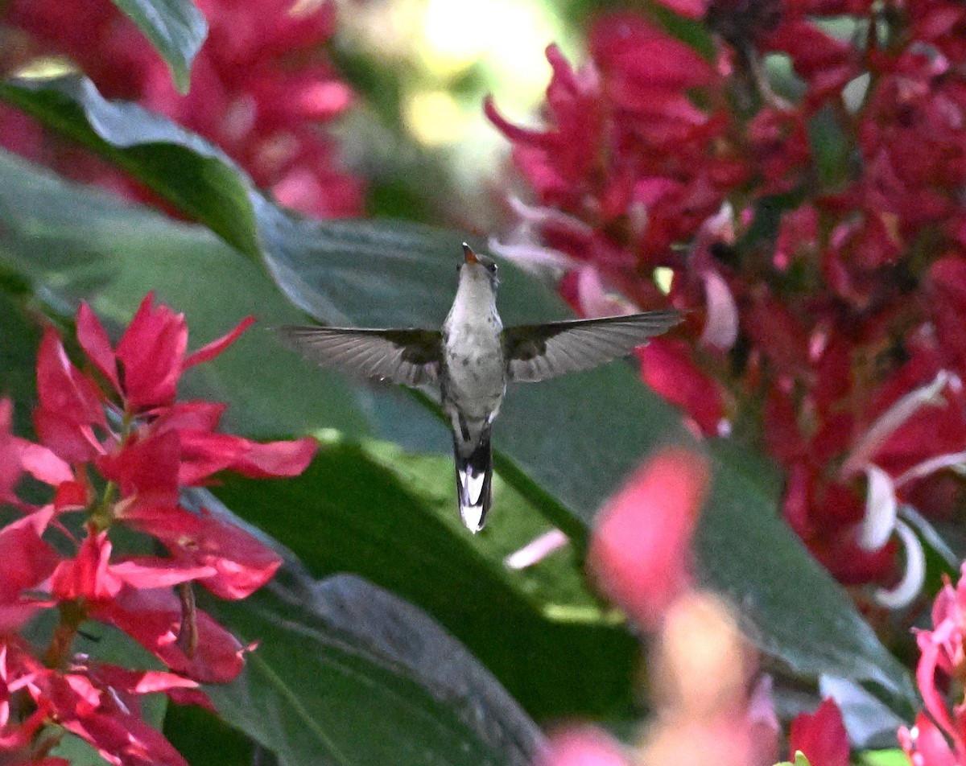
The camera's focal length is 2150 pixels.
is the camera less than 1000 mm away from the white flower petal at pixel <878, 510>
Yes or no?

Yes

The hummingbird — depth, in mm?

615

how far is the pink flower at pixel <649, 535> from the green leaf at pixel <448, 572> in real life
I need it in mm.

101

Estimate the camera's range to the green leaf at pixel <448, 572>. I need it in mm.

705

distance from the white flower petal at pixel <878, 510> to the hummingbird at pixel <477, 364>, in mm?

156

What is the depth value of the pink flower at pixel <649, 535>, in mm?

626

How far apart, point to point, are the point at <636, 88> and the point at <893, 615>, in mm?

206

